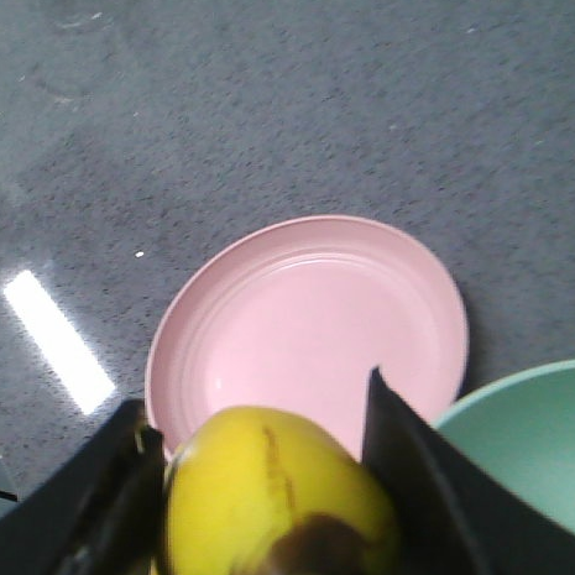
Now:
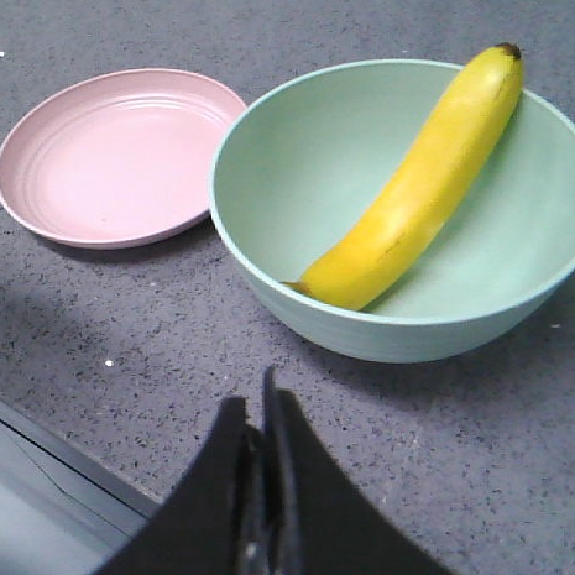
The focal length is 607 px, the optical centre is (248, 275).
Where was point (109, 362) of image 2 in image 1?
out of view
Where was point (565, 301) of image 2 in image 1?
out of view
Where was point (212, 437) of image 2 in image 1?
on the gripper
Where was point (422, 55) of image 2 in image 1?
out of view
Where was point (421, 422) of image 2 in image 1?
out of view
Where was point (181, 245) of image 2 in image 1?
hidden
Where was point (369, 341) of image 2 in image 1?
out of view
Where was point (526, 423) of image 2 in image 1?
out of view
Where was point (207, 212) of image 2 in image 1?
hidden
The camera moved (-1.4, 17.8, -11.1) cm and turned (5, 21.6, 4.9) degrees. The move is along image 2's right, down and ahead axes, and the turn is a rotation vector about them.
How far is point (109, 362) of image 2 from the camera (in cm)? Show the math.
In image 1: out of view, so can't triangulate
Depth by eye ≈ 37.0 cm
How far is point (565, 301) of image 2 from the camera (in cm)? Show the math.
In image 1: out of view, so can't triangulate
Depth by eye ≈ 36.9 cm
